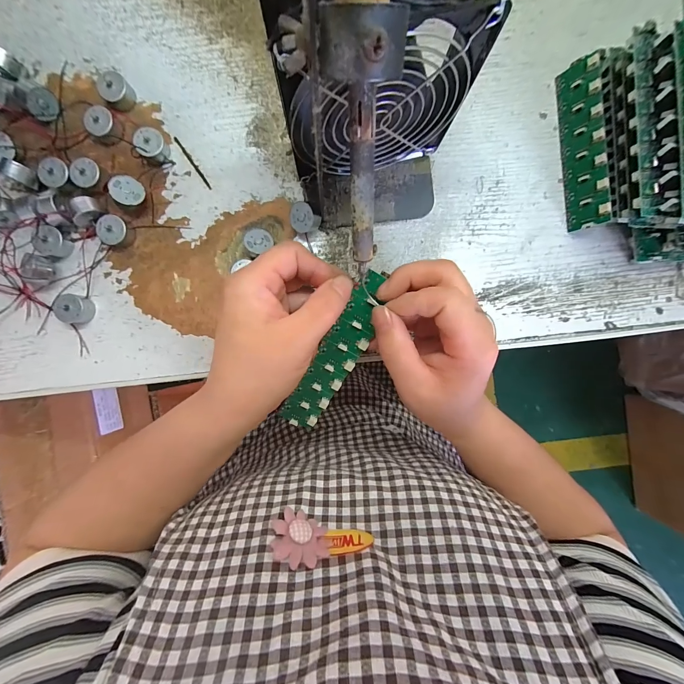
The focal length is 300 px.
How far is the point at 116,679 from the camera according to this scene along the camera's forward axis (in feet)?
0.440

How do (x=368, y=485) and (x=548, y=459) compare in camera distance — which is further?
(x=548, y=459)

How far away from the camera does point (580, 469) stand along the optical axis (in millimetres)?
1009

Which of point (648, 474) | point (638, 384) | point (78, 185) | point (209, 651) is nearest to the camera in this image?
point (209, 651)

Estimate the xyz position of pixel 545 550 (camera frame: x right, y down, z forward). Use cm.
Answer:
(13.0, 13.3, 19.4)

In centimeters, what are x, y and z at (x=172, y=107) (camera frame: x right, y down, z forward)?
(-14.5, -20.1, 26.1)

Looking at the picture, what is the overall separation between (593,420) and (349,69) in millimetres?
1221

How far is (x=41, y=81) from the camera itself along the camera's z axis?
0.840ft

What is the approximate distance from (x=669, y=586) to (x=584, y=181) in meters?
1.488

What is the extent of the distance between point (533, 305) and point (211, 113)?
325 mm

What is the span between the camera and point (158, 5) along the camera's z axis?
25.9 cm

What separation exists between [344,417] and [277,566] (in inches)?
8.24

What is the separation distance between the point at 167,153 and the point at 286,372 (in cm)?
23.0

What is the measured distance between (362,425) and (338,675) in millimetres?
213

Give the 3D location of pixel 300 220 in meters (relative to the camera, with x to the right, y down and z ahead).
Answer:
(-0.034, -0.099, 0.248)

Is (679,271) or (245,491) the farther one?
(679,271)

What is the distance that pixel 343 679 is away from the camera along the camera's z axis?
129 millimetres

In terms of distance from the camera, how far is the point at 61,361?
10.24 inches

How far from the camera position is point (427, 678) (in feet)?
0.432

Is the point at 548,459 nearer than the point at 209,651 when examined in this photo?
No

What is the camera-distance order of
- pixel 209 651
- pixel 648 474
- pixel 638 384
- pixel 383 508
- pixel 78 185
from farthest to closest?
1. pixel 648 474
2. pixel 638 384
3. pixel 78 185
4. pixel 383 508
5. pixel 209 651

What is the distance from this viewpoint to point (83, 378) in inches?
10.22

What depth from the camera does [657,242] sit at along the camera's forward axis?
25.6 centimetres
